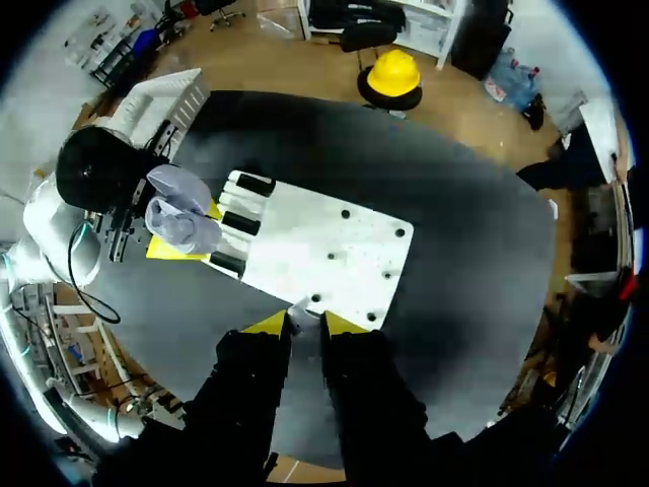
How far into the scene is the spot at pixel column 299, row 411, counting from the camera? Measure in m. Tell me briefly.
Answer:
Estimated at 0.27 m.
How far into the scene is the spot at pixel column 255, row 107, counting from the camera? Measure in m. Tell me briefly.
Answer:
Estimated at 0.35 m.
How far into the scene is the spot at pixel column 267, row 145, counting from the camera? Measure in m. Tell me briefly.
Answer:
Estimated at 0.34 m.
